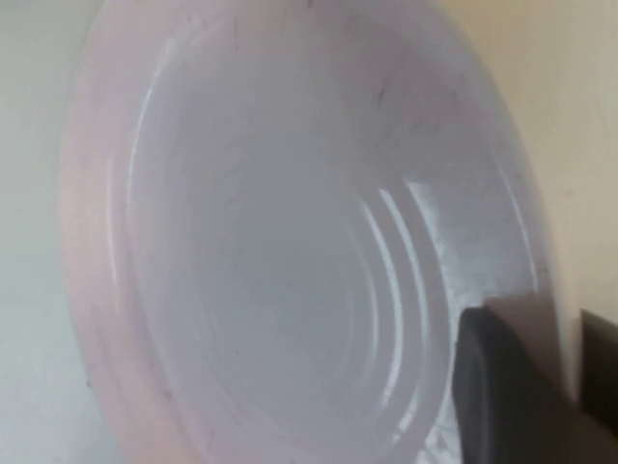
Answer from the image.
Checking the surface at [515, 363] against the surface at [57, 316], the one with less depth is the surface at [515, 363].
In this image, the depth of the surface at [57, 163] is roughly 25.4 centimeters.
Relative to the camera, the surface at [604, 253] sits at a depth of 14.9 centimeters.
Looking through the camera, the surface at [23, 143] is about 26.4 centimeters away.
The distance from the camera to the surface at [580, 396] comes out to 10.5 centimeters.
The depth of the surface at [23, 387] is 28.4 centimeters.
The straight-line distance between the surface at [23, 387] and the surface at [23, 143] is 11.7 centimeters.
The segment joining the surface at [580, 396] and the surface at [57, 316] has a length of 22.7 centimeters.
